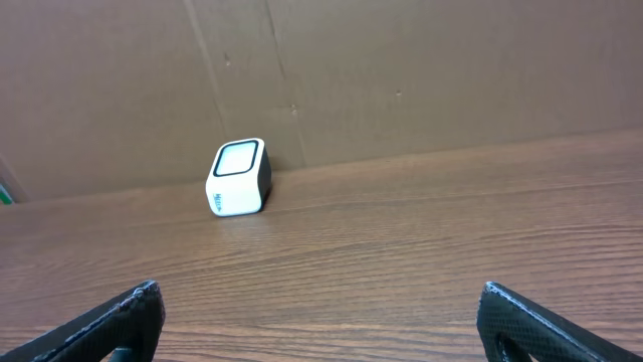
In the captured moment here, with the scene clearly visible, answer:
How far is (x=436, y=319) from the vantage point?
29.1 cm

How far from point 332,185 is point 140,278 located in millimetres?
317

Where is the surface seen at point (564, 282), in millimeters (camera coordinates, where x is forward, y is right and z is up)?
(296, 226, -94)

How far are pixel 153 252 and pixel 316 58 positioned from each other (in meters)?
0.41

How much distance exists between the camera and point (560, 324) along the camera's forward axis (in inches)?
2.61

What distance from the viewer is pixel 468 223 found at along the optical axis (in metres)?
0.40

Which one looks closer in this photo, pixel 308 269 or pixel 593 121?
pixel 308 269

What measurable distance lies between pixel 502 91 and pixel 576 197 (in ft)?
0.72

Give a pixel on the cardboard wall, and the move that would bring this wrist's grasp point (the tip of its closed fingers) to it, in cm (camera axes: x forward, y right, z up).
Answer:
[422, 69], offset (45.2, 17.5, 21.9)

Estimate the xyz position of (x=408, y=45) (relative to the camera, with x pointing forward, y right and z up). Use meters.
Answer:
(0.535, 0.148, 0.220)

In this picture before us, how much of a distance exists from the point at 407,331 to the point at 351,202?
239mm

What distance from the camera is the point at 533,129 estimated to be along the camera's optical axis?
558mm

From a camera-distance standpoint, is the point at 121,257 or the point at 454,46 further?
the point at 454,46

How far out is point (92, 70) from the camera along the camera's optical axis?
0.66m

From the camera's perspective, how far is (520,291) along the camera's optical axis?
0.978ft

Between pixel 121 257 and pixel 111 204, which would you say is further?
pixel 111 204

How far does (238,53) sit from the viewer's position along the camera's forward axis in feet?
1.93

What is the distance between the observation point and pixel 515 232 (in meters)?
0.37
